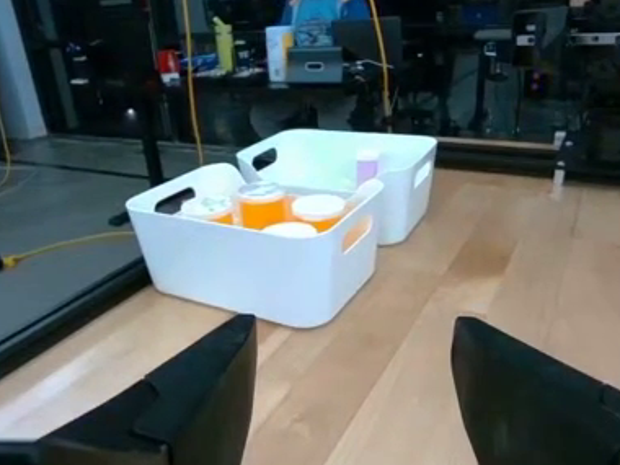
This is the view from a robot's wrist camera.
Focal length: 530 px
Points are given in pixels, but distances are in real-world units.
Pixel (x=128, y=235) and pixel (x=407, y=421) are one hundred eleven inches apart.
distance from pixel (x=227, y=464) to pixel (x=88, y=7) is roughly one hundred eleven inches
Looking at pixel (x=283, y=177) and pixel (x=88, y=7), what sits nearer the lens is pixel (x=283, y=177).
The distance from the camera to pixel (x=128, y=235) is one hundred fifteen inches.
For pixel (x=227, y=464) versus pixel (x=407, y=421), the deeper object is pixel (x=407, y=421).
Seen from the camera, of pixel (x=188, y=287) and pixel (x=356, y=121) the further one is pixel (x=356, y=121).
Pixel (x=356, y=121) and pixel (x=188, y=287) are eighty inches apart.
